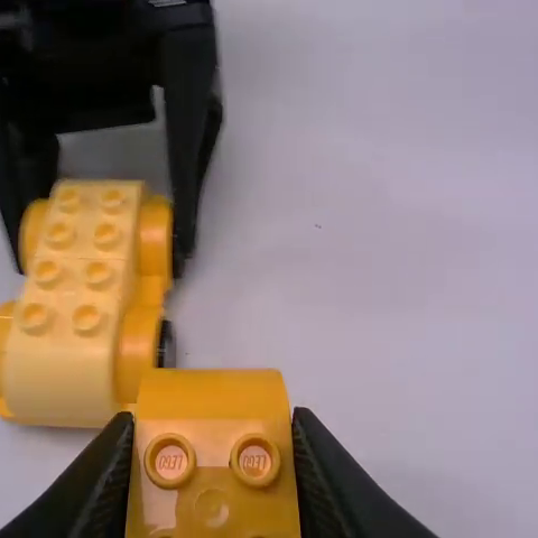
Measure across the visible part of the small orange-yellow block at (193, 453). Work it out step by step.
Physical size ≈ 3.1 cm
Edge pixels: (133, 453), (291, 453)
Apparent size = 291 − 133 = 158 px
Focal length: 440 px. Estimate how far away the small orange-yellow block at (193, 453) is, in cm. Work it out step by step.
Distance = focal length × physical size / apparent size = 440 × 3.1 / 158 = 8.6 cm
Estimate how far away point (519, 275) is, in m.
0.184
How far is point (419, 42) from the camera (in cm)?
28.2
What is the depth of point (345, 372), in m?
0.162
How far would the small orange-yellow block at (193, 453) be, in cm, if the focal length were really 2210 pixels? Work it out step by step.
Distance = focal length × physical size / apparent size = 2210 × 3.1 / 158 = 43.4 cm
